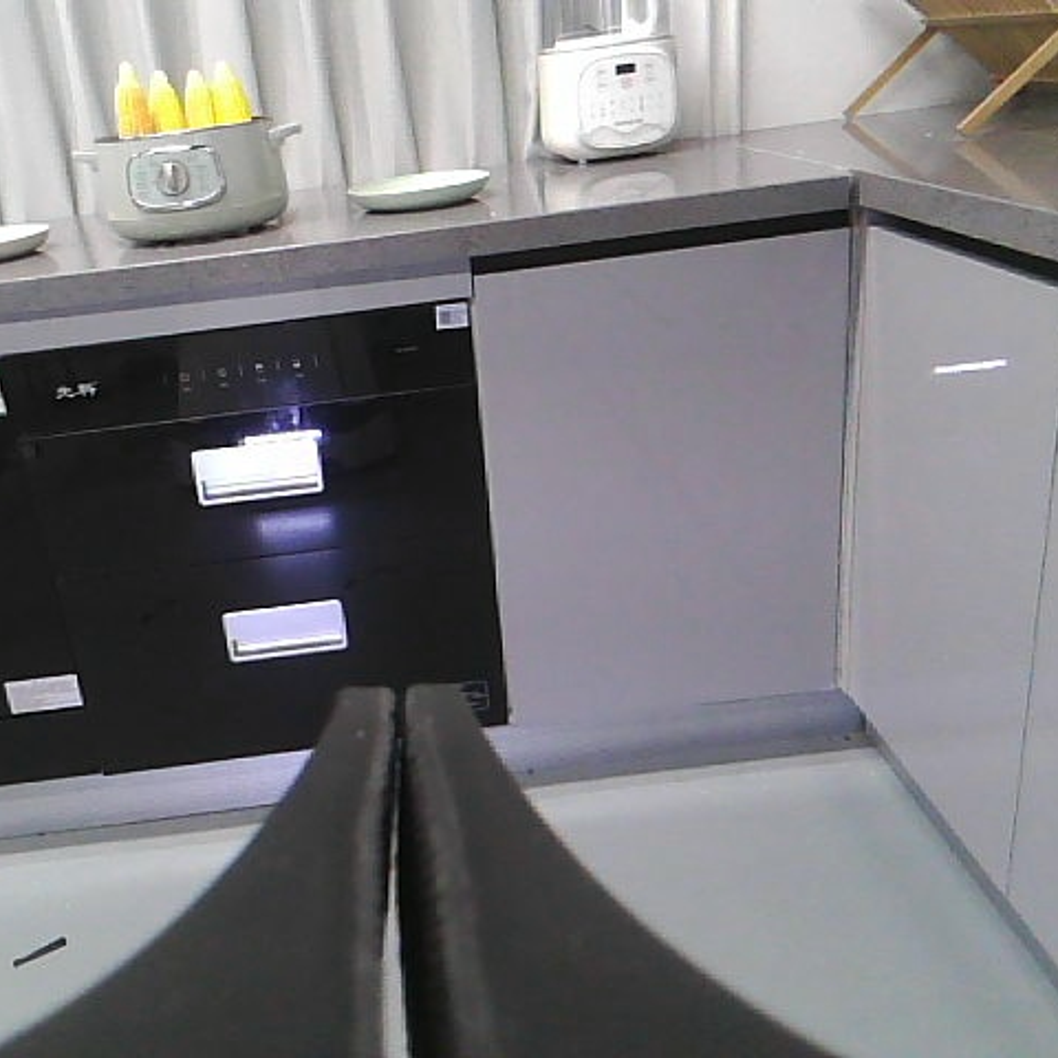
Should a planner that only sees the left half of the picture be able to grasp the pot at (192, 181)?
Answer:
Yes
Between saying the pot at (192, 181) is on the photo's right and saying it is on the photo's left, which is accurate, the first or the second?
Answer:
The second
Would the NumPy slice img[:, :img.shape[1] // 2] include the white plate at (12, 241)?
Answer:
Yes
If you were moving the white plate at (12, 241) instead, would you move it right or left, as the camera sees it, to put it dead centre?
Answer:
Right
